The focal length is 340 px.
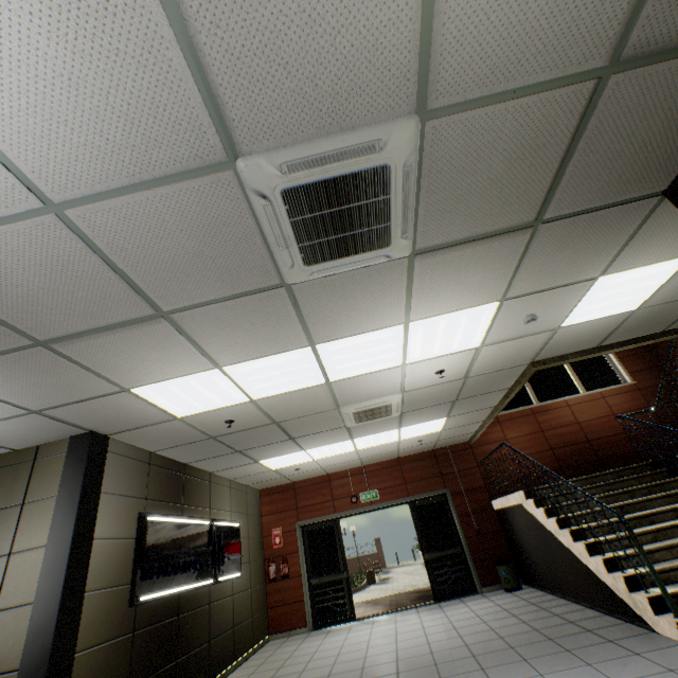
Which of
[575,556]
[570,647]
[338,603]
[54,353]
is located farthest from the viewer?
[338,603]

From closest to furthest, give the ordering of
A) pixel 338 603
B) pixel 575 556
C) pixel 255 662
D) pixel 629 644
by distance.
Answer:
pixel 629 644, pixel 575 556, pixel 255 662, pixel 338 603

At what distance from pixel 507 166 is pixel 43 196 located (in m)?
2.64

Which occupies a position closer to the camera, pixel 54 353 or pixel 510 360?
pixel 54 353

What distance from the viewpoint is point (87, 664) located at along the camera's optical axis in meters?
3.48

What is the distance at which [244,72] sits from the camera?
57.9 inches

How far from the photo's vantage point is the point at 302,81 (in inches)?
60.6

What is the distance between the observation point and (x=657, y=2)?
5.07ft

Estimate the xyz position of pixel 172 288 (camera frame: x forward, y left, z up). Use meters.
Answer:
(2.46, 1.21, 0.37)

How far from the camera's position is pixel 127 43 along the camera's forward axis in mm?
1324

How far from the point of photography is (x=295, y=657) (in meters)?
6.07

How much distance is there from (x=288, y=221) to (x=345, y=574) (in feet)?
30.0

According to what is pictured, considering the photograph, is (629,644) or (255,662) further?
(255,662)

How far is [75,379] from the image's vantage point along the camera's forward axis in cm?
321

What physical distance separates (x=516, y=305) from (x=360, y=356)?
176cm

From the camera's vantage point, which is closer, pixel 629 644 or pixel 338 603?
pixel 629 644

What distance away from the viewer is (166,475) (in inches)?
218

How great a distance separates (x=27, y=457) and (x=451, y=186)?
220 inches

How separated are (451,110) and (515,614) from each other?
24.1 ft

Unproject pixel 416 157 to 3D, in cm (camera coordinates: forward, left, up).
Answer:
(193, -44, 103)

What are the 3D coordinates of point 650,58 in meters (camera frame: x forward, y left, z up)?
(1.76, -1.62, 1.46)

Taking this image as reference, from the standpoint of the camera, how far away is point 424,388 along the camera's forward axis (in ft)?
17.1

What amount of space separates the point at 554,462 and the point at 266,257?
975 cm
